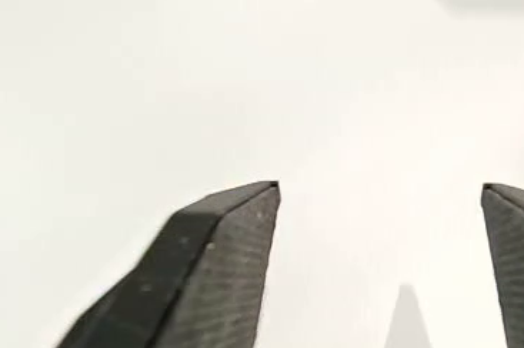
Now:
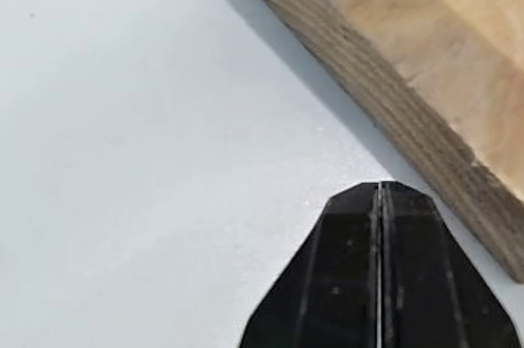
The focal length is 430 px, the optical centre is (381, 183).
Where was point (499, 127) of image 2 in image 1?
out of view
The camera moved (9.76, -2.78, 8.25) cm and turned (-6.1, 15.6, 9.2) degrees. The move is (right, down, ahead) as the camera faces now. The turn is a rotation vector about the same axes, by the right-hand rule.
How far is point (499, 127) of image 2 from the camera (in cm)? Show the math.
In image 1: out of view, so can't triangulate
Depth ≈ 9.0 cm
